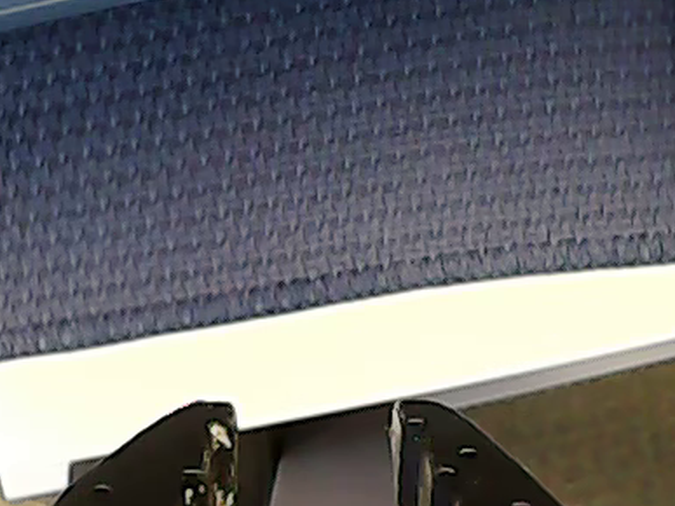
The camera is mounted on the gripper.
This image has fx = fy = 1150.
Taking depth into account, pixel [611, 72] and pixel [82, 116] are 16.0cm apart.
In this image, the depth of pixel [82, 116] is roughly 34.4cm.
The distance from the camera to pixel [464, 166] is 34.6cm.
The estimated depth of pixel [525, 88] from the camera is 34.3cm.
